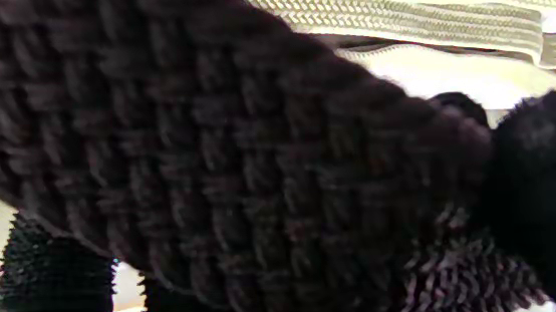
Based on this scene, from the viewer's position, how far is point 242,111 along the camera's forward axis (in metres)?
0.074

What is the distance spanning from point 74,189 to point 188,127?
18 mm

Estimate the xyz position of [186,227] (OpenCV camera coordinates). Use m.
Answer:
(-0.013, 0.010, 0.080)

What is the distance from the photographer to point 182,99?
0.073m

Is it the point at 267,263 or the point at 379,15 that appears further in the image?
the point at 379,15

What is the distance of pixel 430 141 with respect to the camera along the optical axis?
7.8 centimetres

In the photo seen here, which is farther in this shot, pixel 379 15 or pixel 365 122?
pixel 379 15

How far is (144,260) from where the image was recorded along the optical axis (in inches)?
3.26

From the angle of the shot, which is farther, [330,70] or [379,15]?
[379,15]

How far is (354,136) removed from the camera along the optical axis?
0.248ft

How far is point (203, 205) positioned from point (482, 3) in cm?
33.0

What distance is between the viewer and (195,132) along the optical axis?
0.246 ft

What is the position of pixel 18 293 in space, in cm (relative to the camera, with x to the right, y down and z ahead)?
(-5.2, 2.8, 11.3)

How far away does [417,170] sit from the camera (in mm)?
78

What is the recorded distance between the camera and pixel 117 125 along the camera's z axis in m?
0.075

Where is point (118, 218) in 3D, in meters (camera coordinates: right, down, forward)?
(-0.023, 0.009, 0.080)

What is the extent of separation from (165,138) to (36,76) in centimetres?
1.8

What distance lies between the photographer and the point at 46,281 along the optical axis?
112mm

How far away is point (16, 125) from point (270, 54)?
0.035m
